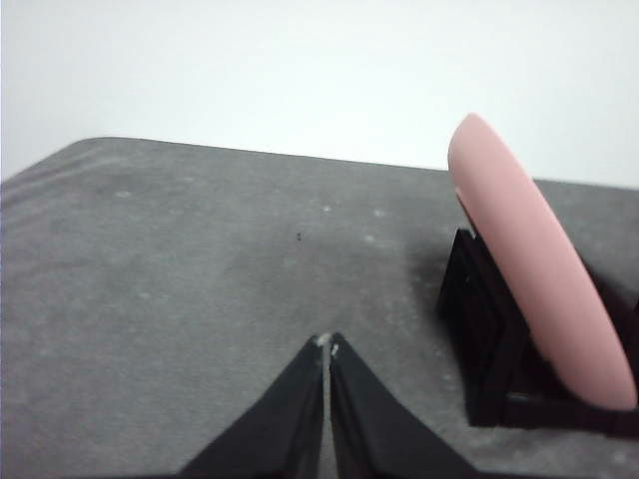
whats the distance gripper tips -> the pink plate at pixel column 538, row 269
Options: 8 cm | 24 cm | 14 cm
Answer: 14 cm
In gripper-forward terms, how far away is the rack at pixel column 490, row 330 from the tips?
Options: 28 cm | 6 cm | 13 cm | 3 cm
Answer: 13 cm
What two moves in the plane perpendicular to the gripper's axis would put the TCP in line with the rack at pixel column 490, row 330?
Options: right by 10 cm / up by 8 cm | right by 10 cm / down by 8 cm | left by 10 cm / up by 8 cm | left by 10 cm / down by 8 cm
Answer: right by 10 cm / down by 8 cm
